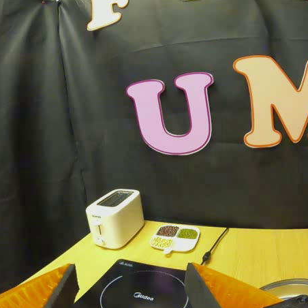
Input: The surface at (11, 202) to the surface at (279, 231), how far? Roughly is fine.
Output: 94 centimetres.
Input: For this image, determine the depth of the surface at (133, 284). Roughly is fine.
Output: 41 centimetres.
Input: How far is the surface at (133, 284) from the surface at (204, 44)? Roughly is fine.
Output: 77 centimetres.
